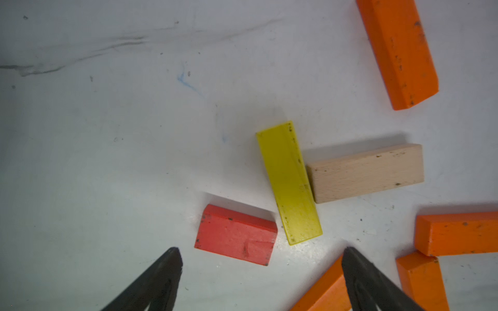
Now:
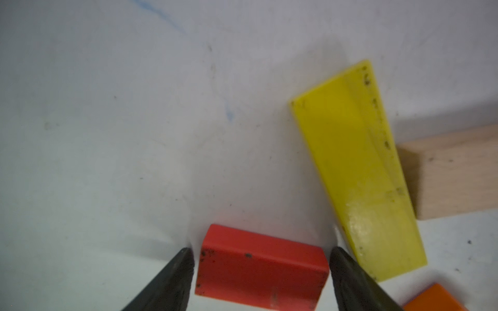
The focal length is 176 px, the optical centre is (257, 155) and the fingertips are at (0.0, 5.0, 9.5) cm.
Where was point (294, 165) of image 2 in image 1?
[258, 169]
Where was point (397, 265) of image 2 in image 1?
[306, 232]
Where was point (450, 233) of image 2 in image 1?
[350, 214]
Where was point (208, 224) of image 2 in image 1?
[206, 203]
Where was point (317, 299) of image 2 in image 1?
[270, 252]
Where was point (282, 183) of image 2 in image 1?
[251, 179]
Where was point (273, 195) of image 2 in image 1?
[246, 186]
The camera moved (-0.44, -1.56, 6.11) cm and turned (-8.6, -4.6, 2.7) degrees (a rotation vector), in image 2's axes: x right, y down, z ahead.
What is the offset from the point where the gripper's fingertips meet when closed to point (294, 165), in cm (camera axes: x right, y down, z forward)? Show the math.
In image 1: (258, 169)
Lens distortion: small
Without the rotation = (258, 169) rotated by (8.6, 4.6, -2.7) degrees = (272, 142)
Parallax in y = 142 - 165 = -23 px
Pixels from centre = 142 - 155 = -13 px
Depth = (focal length * move down - pixels from centre * move ahead) / parallax = (176 * (-1.56) - (-13) * 6.11) / (-23) = (-274.56 - (-79.43)) / (-23) = -195.13 / (-23) = 8.5 cm
Right of the camera = (x - centre x) * depth / focal length = (294 - 257) * 8.5 / 176 = 1.8 cm
Down from the camera = (y - centre y) * depth / focal length = (165 - 155) * 8.5 / 176 = 0.5 cm
From the fingertips = (right, down, depth) - fingertips = (1.8, 0.5, 8.5) - (0.0, 5.0, 9.5) = (1.8, -4.5, -1.0) cm
If I closed now, would that point be between the fingertips? no
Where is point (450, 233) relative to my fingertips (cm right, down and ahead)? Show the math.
In image 1: (350, 214)
Lens distortion: small
Without the rotation = (350, 214) rotated by (8.6, 4.6, -2.7) degrees = (367, 183)
Parallax in x = 367 - 450 = -83 px
Pixels from centre = 367 - 257 = 110 px
Depth = (focal length * move right - pixels from centre * move ahead) / parallax = (176 * (-0.44) - 110 * 6.11) / (-83) = (-77.44 - 672.1) / (-83) = -749.54 / (-83) = 9.0 cm
Right of the camera ≈ 10.0 cm
Down from the camera ≈ 3.8 cm
From the fingertips = (right, down, depth) - fingertips = (10.0, 3.8, 9.0) - (0.0, 5.0, 9.5) = (10.0, -1.2, -0.5) cm
If I closed now, would that point be between the fingertips? no
